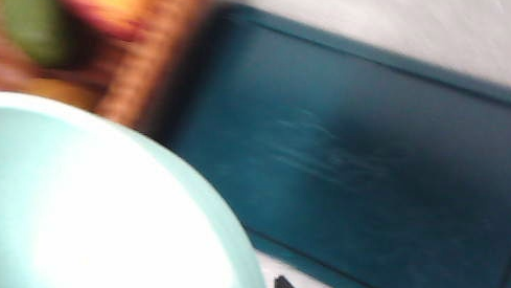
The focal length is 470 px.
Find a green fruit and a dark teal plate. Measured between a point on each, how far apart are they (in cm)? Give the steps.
Green fruit: pixel (33, 18), depth ≈ 33.7 cm
Dark teal plate: pixel (400, 178), depth ≈ 31.0 cm
Offset in the image plane ≈ 27.8 cm
Depth offset = 33.7 − 31.0 = 2.7 cm
Distance = √(offset in the image plane² + depth offset²) = √(27.8² + 2.7²) = 27.9 cm
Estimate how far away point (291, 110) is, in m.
0.339
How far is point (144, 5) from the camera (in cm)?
32.2
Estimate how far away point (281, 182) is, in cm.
32.9
